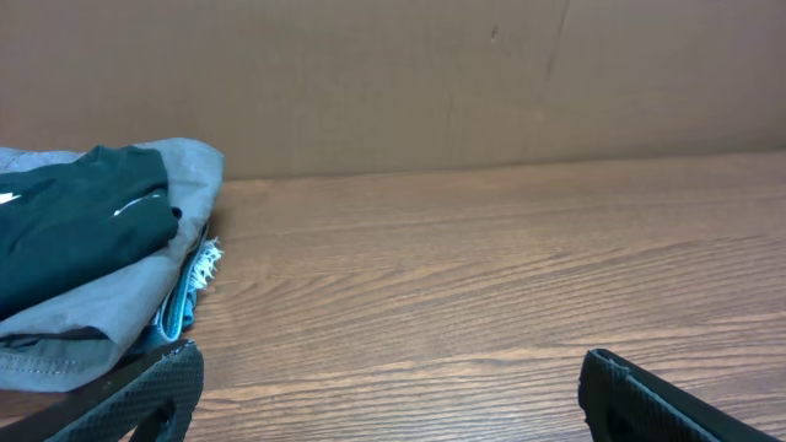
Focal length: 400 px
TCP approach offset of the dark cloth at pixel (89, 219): 18.8 cm
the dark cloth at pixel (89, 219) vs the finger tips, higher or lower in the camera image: higher
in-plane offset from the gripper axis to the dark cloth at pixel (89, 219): left by 22.2 cm; down by 5.3 cm
